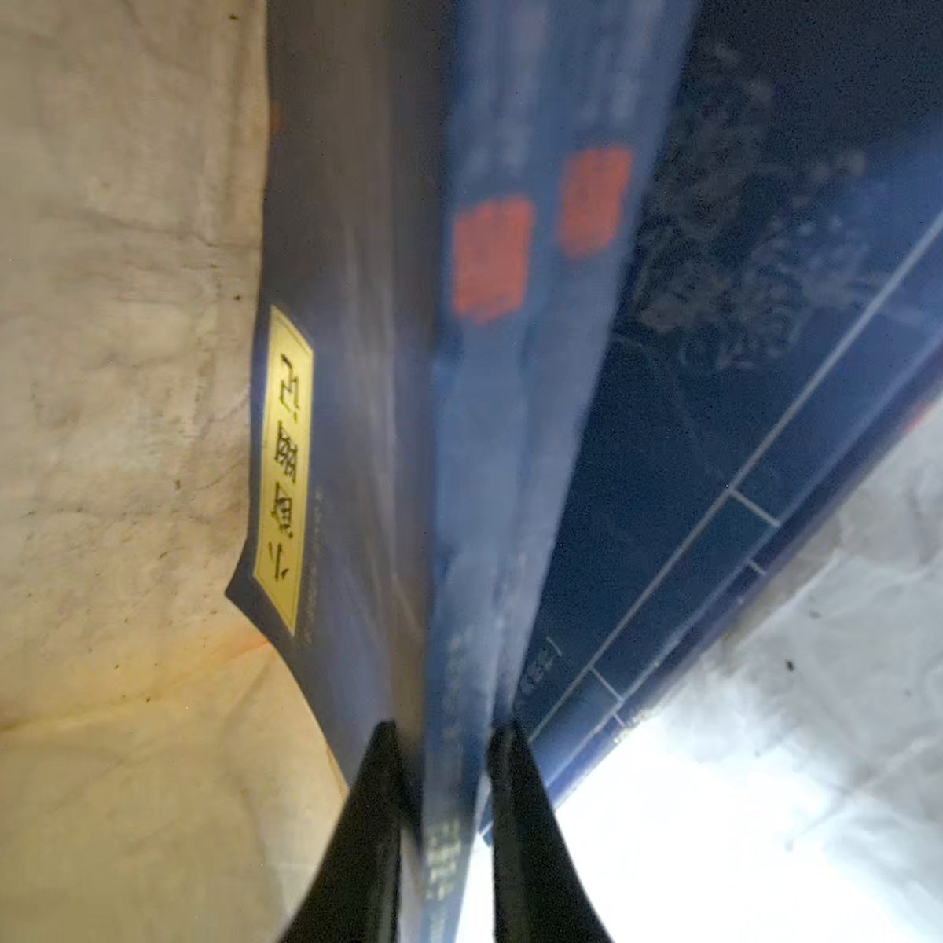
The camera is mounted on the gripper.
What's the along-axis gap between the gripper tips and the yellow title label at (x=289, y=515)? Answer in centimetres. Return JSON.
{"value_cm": 6.4}
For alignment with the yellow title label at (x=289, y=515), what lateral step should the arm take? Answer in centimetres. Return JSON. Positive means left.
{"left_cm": 4.6}
